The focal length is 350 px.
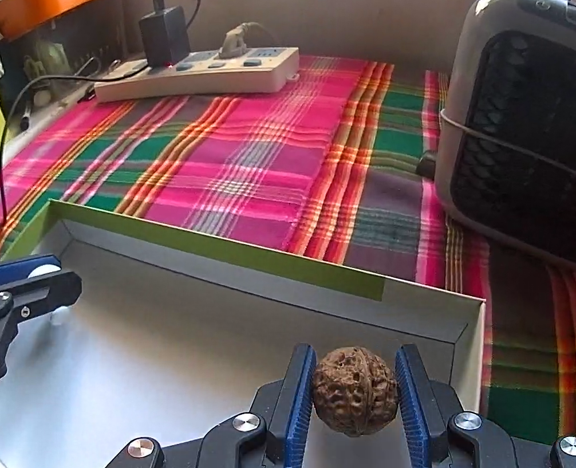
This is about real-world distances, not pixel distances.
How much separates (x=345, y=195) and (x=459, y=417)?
15.6cm

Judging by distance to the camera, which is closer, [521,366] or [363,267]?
[521,366]

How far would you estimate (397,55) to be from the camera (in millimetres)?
401

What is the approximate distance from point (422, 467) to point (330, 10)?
486 mm

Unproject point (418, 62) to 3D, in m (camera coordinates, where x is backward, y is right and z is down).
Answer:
(-0.394, 0.157, -0.226)

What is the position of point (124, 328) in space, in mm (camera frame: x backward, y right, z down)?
(-158, -83, 44)

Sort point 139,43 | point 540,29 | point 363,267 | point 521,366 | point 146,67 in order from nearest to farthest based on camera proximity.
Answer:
point 540,29, point 521,366, point 363,267, point 146,67, point 139,43

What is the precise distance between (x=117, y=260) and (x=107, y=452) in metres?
0.106

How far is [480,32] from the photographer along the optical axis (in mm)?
115

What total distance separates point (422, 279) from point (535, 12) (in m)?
0.136

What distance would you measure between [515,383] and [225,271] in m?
0.139

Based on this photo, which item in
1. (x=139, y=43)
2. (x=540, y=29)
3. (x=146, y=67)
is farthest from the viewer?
(x=139, y=43)

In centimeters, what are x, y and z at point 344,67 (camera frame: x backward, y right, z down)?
(-36.6, 5.7, -19.0)

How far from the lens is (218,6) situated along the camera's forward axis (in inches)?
17.63

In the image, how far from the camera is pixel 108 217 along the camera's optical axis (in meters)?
0.167

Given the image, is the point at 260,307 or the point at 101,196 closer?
the point at 260,307

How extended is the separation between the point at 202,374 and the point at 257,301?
42 millimetres

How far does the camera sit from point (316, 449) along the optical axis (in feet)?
0.369

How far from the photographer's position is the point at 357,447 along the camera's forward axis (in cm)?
11.1

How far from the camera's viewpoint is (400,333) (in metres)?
0.141

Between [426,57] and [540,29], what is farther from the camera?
[426,57]

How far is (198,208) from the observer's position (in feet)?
0.699

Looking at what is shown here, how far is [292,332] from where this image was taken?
0.148 m
